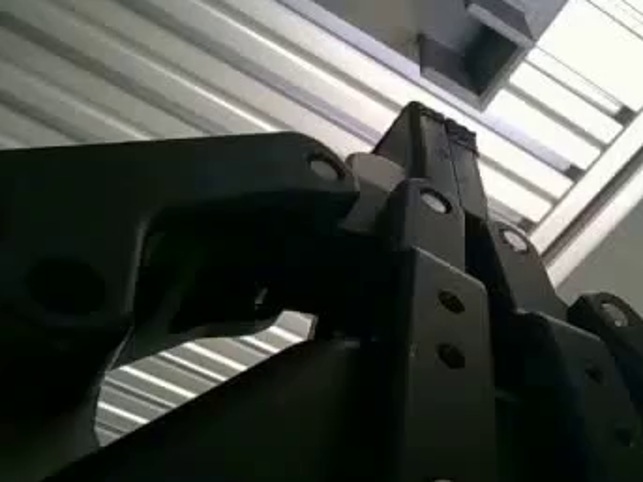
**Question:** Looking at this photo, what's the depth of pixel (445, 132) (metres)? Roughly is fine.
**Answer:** Relative to the camera, pixel (445, 132) sits at a depth of 0.15 metres.

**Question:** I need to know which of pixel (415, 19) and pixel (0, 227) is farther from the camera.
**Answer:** Between pixel (415, 19) and pixel (0, 227), the object deeper in the scene is pixel (415, 19).

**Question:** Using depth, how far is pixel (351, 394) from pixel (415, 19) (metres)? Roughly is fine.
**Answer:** distance from pixel (351, 394) to pixel (415, 19) is roughly 0.27 metres

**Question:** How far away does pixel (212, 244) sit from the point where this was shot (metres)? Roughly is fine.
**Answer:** From where the picture was taken, pixel (212, 244) is about 0.10 metres away.

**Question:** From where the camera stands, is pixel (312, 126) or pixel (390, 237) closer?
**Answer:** Measured from the camera, the closer of pixel (312, 126) and pixel (390, 237) is pixel (390, 237).

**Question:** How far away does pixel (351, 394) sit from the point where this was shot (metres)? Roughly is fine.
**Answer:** The camera sees pixel (351, 394) at a depth of 0.08 metres.

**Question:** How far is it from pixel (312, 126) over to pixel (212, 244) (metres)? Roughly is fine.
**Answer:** Measured in 3D, the distance from pixel (312, 126) to pixel (212, 244) is 0.28 metres.

